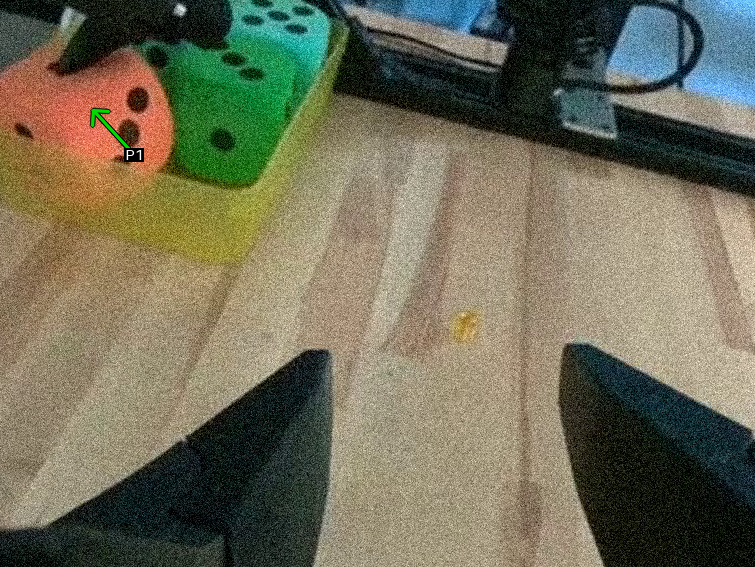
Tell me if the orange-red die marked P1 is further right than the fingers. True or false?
false
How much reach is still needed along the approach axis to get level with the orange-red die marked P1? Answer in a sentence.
Along where the gripper points, the separation between its tips and the orange-red die marked P1 is 31.6 centimeters.
